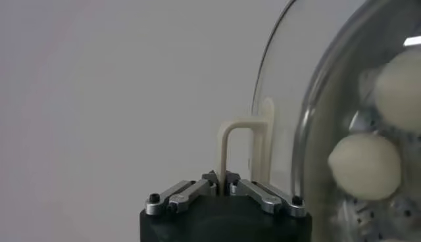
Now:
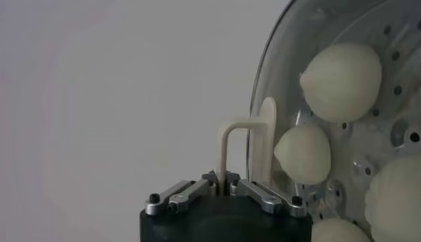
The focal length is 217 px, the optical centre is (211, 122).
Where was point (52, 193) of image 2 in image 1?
[87, 183]
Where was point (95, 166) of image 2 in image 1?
[130, 160]
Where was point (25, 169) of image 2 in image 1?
[65, 157]
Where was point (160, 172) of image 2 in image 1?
[192, 173]
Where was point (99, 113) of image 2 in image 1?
[138, 108]
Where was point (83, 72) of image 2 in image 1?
[128, 67]
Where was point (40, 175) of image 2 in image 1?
[78, 164]
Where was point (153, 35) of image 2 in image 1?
[199, 35]
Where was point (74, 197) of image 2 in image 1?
[107, 189]
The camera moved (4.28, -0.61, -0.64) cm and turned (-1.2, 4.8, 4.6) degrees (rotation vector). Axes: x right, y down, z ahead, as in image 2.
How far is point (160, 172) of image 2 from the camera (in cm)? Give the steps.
In image 1: (192, 173)
Lens distortion: small
With the camera's turn undone = (192, 173) rotated by (1.2, -4.8, -4.6) degrees = (178, 171)
Disparity in x = 178 - 160 = 18 px
Pixels from centre = 178 - 211 = -33 px
Depth = (focal length × move right - pixels from centre × move ahead) / disparity = (217 × 4.28 - (-33) × (-0.64)) / 18 = (928.76 - 21.12) / 18 = 907.64 / 18 = 50.4 cm
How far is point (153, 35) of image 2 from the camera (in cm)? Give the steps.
In image 1: (199, 35)
Lens distortion: small
With the camera's turn undone = (199, 35) rotated by (1.2, -4.8, -4.6) degrees = (173, 31)
Disparity in x = 173 - 153 = 20 px
Pixels from centre = 173 - 211 = -38 px
Depth = (focal length × move right - pixels from centre × move ahead) / disparity = (217 × 4.28 - (-38) × (-0.64)) / 20 = (928.76 - 24.32) / 20 = 904.44 / 20 = 45.2 cm
